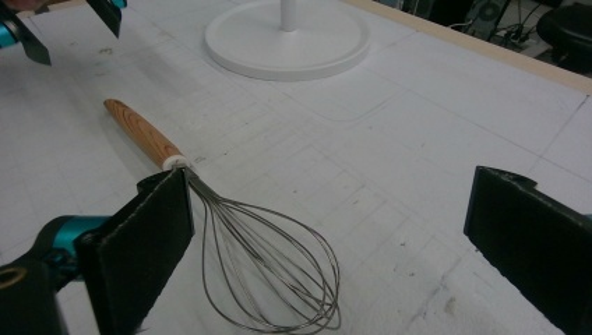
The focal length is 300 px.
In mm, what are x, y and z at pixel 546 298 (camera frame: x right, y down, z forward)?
(57, 30, 69)

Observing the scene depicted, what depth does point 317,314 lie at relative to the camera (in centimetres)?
16.2

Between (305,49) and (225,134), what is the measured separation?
0.15m

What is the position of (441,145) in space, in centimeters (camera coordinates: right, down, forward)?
(12.2, -1.8, 25.2)

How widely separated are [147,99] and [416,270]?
278 millimetres

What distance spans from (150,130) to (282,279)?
0.502ft

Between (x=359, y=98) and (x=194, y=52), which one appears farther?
(x=194, y=52)

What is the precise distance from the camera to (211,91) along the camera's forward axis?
0.31 m

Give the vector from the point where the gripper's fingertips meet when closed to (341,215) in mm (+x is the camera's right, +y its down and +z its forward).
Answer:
(22, 26, 93)

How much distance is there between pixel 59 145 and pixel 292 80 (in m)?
0.22

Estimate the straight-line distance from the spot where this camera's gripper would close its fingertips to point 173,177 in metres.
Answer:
0.05

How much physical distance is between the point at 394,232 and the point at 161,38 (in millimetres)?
370

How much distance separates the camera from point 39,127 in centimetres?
26.9

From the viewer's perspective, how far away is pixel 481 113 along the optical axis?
281 millimetres

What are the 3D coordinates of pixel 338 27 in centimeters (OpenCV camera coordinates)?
(5.5, -17.9, 38.6)

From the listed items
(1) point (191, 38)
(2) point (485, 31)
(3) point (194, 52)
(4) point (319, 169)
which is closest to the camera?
(4) point (319, 169)

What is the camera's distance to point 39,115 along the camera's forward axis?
0.923 feet

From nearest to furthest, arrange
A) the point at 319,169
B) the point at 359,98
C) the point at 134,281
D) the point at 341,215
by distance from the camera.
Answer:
the point at 134,281 → the point at 341,215 → the point at 319,169 → the point at 359,98

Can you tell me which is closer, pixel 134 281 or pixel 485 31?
pixel 134 281

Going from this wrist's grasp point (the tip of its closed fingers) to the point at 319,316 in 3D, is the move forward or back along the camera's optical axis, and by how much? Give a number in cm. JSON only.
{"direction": "forward", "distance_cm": 5.0}

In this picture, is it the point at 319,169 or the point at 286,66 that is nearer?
the point at 319,169

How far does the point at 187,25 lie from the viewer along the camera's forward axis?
1.354ft

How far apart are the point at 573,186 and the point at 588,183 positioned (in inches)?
0.52

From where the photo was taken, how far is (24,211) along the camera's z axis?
0.21 meters

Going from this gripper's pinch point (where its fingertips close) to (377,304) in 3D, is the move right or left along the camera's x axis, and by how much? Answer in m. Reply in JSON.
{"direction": "right", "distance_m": 0.036}

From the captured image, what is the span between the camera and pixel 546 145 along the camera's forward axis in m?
0.25

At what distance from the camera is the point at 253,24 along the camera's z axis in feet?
1.28
